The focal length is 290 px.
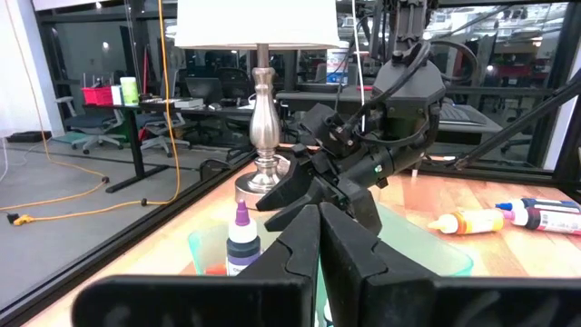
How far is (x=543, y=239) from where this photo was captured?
43.6cm

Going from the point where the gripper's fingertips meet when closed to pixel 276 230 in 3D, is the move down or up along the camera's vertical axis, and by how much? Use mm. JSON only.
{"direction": "down", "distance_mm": 48}

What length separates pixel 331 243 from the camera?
82 mm

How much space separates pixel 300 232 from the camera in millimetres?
79

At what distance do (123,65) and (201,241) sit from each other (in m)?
3.59

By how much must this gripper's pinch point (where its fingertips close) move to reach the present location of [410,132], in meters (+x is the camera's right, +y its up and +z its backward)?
(0.112, 0.055, -0.195)

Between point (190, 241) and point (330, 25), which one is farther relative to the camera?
point (330, 25)

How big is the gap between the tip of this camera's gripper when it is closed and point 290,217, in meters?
0.20

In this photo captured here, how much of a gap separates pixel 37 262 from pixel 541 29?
406.4cm

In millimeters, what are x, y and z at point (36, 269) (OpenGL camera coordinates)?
(-1225, -491, -1390)

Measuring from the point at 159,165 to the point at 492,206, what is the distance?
266.9 centimetres

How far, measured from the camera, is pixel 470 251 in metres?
0.41

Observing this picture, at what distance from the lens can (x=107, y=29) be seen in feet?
10.33

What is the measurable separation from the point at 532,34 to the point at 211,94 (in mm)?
2899

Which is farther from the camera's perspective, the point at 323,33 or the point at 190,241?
the point at 323,33

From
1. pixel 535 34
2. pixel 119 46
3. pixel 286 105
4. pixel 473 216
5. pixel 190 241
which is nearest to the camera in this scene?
pixel 190 241

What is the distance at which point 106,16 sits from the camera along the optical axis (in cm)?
308.5

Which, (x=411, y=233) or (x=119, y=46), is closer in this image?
(x=411, y=233)

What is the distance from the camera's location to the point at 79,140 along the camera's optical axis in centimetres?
324.9

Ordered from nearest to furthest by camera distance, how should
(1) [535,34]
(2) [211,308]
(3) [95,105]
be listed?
(2) [211,308]
(3) [95,105]
(1) [535,34]

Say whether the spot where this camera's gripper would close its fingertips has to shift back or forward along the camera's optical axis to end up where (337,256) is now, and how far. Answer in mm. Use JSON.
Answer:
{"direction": "back", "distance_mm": 32}

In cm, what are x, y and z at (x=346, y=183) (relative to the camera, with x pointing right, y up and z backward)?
(5.2, -1.7, -28.8)

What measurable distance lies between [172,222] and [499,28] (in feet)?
10.98

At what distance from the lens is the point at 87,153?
123.77 inches

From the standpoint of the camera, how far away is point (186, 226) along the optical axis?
1.521ft

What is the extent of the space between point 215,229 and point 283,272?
0.964 feet

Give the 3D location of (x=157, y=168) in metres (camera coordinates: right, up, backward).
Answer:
(-1.212, -0.017, -2.619)
